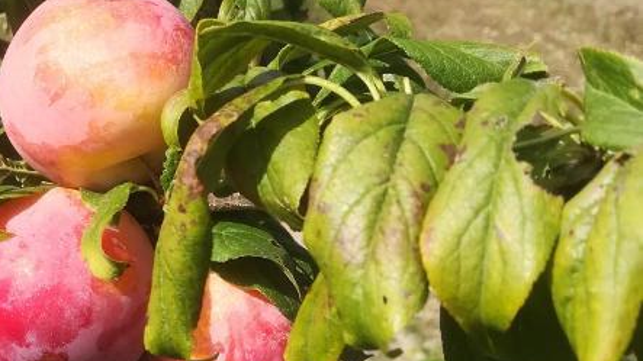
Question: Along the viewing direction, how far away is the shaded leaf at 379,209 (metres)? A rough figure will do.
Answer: Approximately 0.31 meters.

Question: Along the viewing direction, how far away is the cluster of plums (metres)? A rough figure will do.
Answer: Approximately 0.40 meters.

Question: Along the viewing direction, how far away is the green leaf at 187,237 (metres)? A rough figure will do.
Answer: Approximately 0.34 meters.

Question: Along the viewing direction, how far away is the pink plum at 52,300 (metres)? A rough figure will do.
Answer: Approximately 0.40 meters.

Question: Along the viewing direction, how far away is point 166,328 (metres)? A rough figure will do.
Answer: Approximately 0.35 meters.

